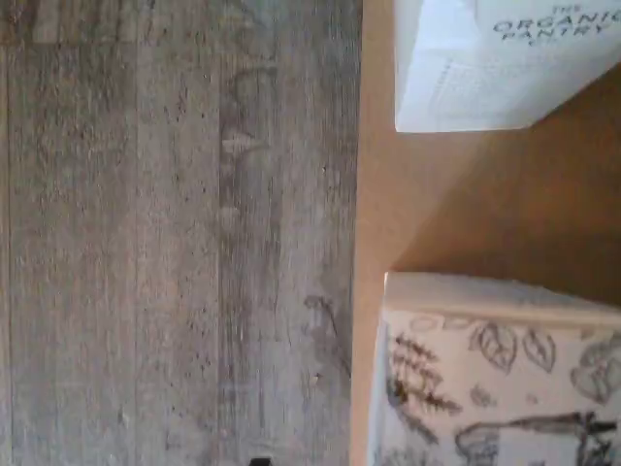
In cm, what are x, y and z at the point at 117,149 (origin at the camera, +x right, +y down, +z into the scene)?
(-13.3, -6.2, 38.9)

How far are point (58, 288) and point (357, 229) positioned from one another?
0.712 feet

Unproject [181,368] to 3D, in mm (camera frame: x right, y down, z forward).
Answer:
(-91, 83, 389)

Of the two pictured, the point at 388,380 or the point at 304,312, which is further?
the point at 304,312

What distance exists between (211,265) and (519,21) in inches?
11.23

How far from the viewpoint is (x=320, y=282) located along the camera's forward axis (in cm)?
38.2

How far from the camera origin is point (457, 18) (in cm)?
13.5

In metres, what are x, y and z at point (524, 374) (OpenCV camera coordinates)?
(0.040, 0.026, 0.116)

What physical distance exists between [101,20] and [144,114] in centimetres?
6.7

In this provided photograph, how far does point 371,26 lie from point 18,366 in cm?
31.6

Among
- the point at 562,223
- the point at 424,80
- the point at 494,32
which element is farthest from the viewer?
the point at 562,223

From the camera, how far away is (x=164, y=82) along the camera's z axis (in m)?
0.385

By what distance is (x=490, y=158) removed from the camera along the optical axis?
298 millimetres

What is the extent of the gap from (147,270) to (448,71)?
0.882ft

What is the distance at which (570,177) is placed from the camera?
0.294 m

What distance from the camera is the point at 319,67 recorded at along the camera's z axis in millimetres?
378

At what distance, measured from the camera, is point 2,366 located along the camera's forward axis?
399 mm

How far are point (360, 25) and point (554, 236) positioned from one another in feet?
0.597

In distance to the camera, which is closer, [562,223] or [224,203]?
[562,223]

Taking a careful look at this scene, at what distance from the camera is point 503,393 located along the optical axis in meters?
0.116

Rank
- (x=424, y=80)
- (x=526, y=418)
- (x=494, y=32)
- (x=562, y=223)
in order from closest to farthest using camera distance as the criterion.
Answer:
(x=526, y=418), (x=494, y=32), (x=424, y=80), (x=562, y=223)

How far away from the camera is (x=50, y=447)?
398mm

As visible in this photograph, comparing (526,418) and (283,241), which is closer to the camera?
(526,418)
